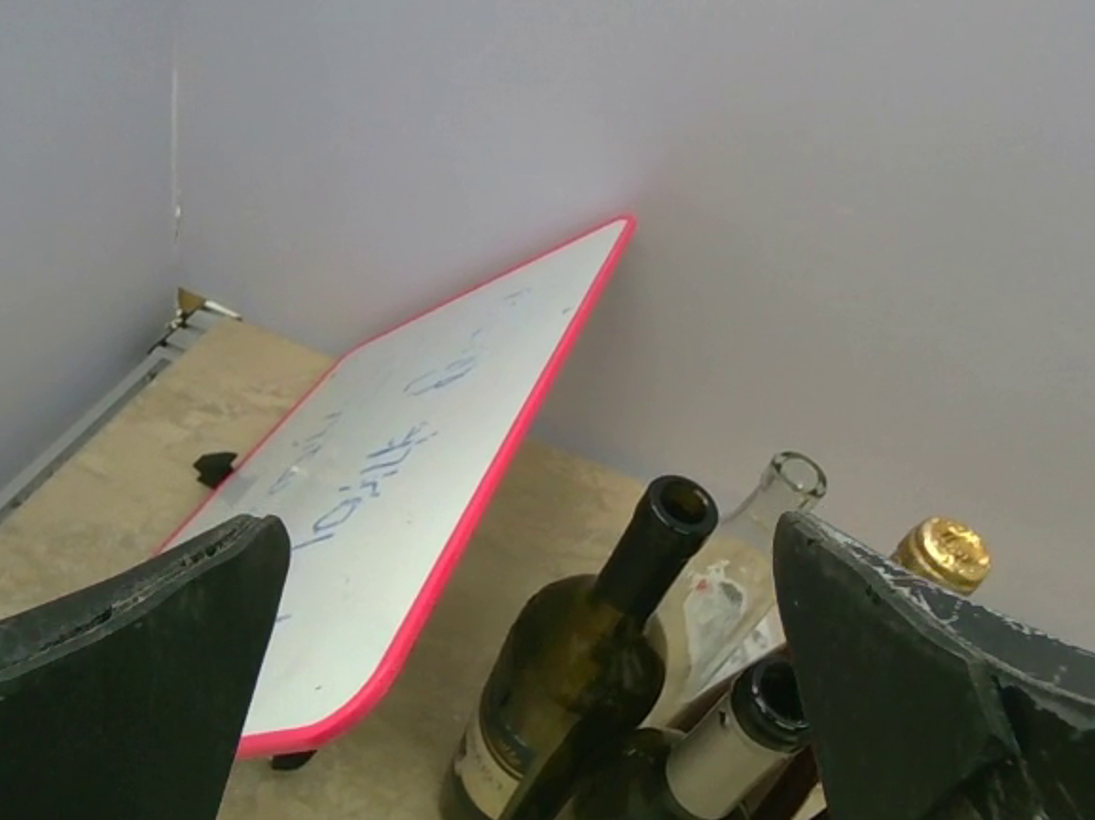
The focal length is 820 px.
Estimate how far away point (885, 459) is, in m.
0.65
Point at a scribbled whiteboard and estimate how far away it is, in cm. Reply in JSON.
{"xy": [376, 470], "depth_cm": 41.2}
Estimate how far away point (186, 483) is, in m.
0.59
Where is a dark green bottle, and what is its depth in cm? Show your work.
Location: (576, 675)
Endpoints: (511, 631), (656, 696)
Size in pixels = √((656 − 511)² + (696 − 631)²) = 159 px
Real size ≈ 7.0 cm
Depth = focal length × real size ÷ size in pixels = 820 × 7.0 ÷ 159 = 36.1 cm
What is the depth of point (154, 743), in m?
0.10
